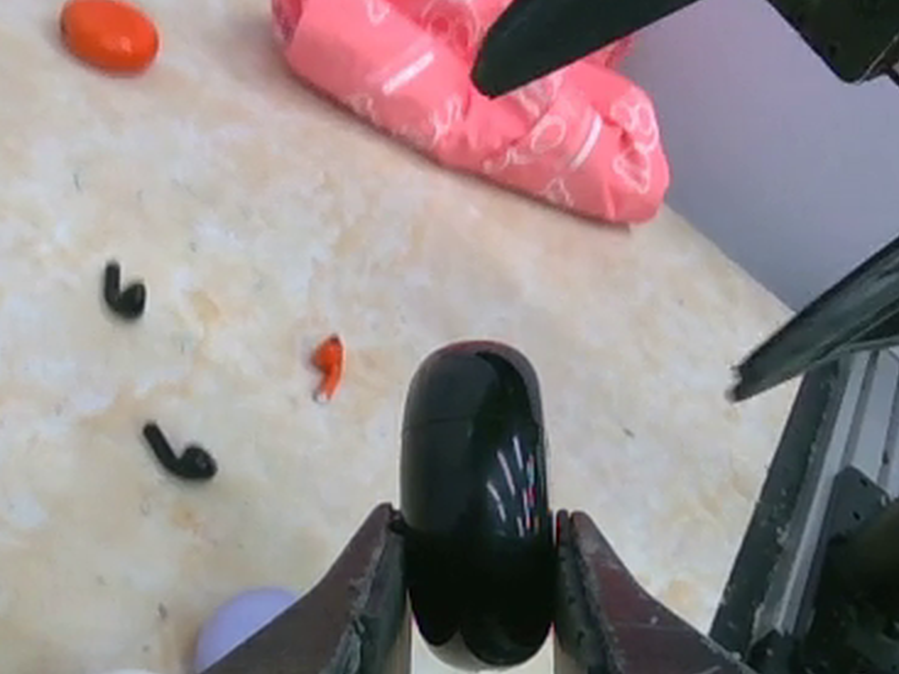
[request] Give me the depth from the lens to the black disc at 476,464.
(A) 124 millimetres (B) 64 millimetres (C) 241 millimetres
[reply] (A) 124 millimetres
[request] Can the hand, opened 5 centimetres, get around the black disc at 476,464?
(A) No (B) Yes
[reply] (B) Yes
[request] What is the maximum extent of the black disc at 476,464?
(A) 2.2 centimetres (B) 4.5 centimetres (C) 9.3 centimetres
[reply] (B) 4.5 centimetres
